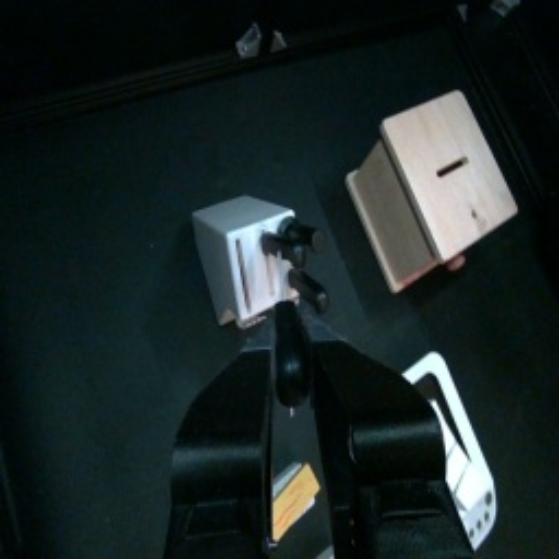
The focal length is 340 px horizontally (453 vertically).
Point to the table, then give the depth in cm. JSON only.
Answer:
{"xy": [110, 263], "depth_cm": 40.6}

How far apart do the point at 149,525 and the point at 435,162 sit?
1.482ft

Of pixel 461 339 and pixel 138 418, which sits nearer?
pixel 138 418

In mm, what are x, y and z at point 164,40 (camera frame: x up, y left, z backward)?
(246, 156, -459)

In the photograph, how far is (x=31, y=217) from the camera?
39.6cm

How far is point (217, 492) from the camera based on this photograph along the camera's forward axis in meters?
0.070

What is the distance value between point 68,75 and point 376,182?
1.349 ft

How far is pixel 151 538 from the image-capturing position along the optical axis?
352 mm

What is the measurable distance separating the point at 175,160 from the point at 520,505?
0.592m

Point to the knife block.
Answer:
(241, 258)

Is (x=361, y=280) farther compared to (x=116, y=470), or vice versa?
(x=361, y=280)

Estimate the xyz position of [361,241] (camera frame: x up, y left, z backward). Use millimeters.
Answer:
(45, -118, -498)

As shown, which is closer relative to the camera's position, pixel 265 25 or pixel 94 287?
pixel 94 287

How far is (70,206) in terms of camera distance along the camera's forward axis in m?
0.410

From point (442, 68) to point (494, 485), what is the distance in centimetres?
54.1

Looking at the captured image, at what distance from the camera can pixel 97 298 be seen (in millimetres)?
393

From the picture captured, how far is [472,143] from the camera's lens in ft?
1.469

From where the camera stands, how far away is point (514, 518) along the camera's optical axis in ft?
1.520

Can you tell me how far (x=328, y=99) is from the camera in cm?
54.5
